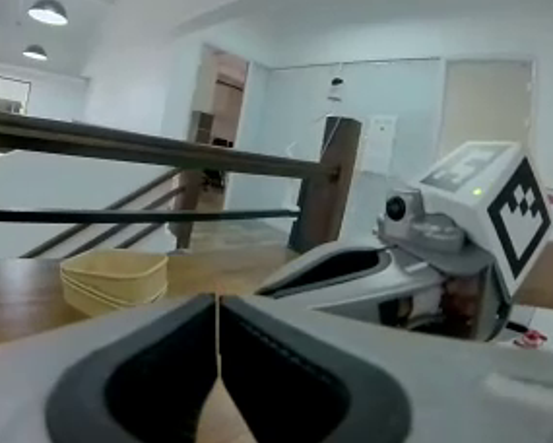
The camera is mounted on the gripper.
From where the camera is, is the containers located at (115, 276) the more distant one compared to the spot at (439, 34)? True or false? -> False
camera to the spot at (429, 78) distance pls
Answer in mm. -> 2732 mm
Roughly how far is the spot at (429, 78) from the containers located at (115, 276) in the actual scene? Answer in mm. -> 3351 mm
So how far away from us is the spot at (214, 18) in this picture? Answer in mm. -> 2124 mm
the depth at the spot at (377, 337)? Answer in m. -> 0.079 m
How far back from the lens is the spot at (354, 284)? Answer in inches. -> 6.3 in
